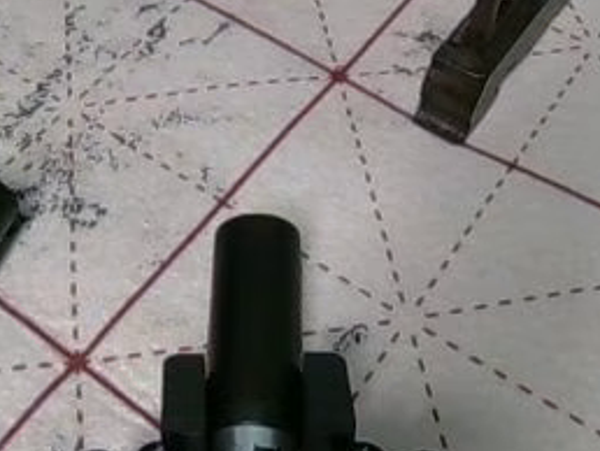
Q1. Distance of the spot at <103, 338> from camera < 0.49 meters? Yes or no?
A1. Yes.

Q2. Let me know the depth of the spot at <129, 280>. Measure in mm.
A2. The depth is 207 millimeters.

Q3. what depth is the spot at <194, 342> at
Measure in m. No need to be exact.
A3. Its depth is about 0.20 meters.

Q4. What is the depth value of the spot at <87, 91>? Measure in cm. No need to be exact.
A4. I'd say 24 centimeters.

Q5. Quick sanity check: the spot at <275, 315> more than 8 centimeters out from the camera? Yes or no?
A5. Yes.

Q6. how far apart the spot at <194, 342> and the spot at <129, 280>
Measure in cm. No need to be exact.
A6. Estimated: 2 centimeters.

